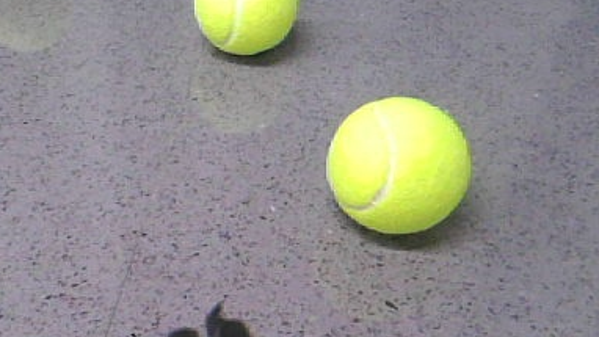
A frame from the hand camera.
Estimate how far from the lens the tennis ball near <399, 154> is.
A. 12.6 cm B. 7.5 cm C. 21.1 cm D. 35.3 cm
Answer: D
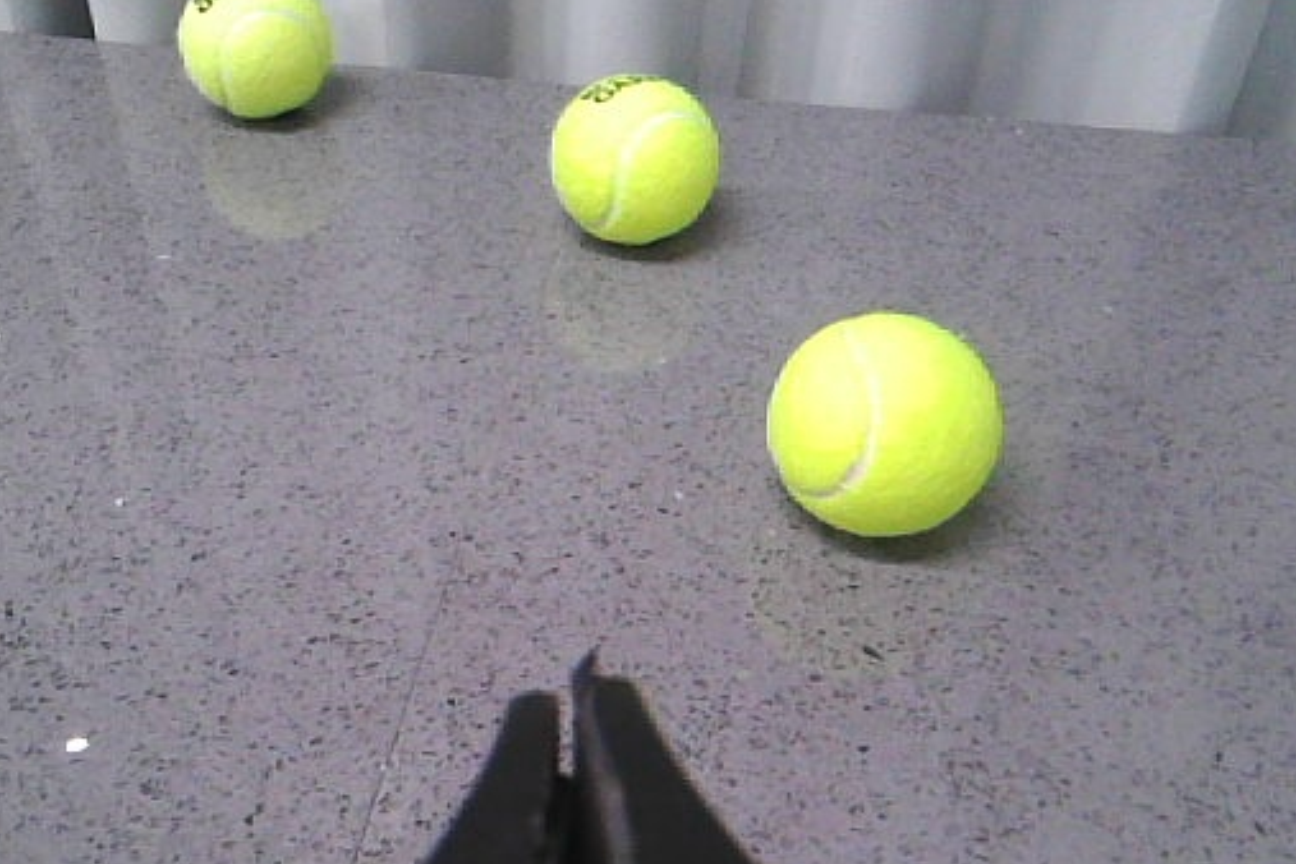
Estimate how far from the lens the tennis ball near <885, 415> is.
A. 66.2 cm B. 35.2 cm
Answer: B
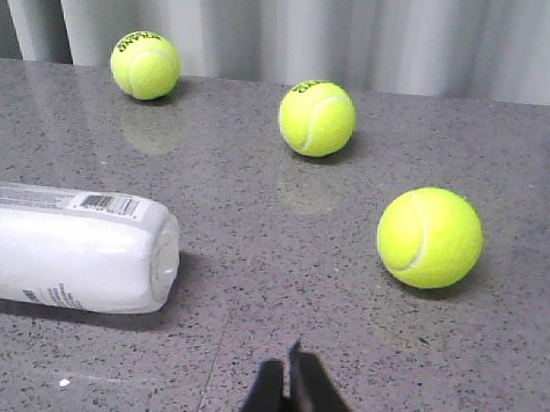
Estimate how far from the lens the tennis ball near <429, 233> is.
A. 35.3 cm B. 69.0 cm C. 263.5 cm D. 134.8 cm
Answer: A
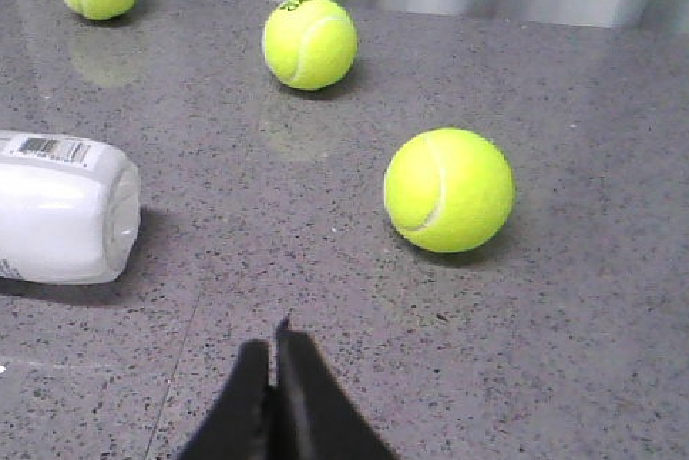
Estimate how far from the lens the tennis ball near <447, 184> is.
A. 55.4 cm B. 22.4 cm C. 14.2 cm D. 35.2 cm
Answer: D
